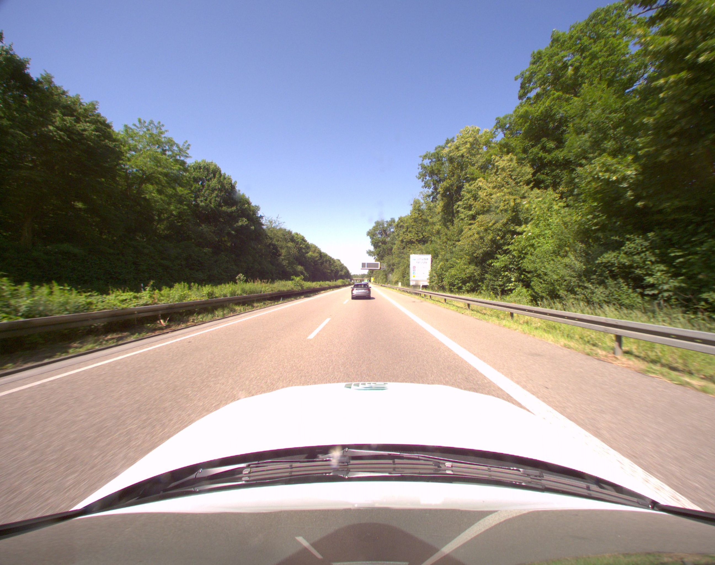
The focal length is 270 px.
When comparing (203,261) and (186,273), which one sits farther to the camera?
(203,261)

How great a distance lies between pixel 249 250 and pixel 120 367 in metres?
52.9

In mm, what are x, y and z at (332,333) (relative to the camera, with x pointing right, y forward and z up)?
(-892, 7928, -1537)

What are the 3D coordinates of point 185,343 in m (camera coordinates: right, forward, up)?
(-4.52, 6.83, -1.56)

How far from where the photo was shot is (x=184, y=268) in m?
36.0

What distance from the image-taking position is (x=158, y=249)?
107 feet

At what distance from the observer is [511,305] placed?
30.4 ft

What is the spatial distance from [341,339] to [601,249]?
8.69 meters

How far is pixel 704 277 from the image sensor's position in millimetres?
5955

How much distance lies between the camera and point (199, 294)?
12.0 metres

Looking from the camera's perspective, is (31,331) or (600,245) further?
(600,245)

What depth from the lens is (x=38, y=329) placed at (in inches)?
217

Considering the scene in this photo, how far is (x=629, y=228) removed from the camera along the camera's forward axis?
8396 millimetres

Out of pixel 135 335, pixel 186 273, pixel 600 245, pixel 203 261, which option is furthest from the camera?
pixel 203 261

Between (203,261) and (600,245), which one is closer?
(600,245)

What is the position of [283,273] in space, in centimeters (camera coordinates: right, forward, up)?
(-2275, 7671, 217)

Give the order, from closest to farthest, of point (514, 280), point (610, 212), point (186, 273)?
point (610, 212)
point (514, 280)
point (186, 273)

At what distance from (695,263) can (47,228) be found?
3687cm

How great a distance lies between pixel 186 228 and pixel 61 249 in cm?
2270

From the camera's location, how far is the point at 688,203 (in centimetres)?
617

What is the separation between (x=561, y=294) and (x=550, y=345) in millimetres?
5317

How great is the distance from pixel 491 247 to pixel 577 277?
6783 millimetres

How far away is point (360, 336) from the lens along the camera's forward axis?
24.2ft
